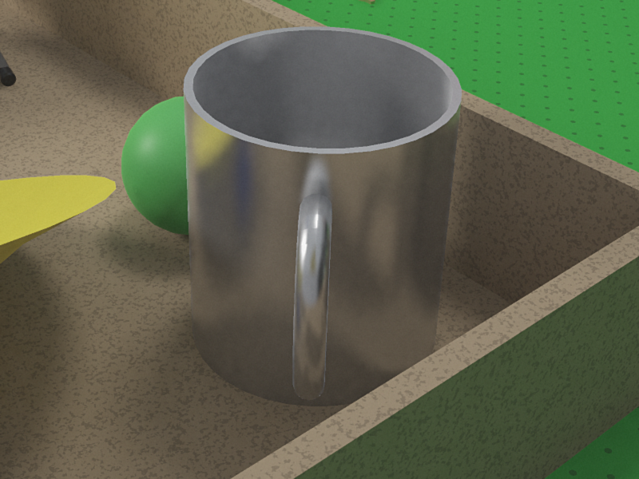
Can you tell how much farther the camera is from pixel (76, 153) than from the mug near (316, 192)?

Approx. 186mm

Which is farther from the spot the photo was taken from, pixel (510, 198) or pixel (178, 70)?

Pixel (178, 70)

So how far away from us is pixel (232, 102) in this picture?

Approx. 432mm

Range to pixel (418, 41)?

Approx. 671mm

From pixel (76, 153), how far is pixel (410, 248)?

Approx. 218mm

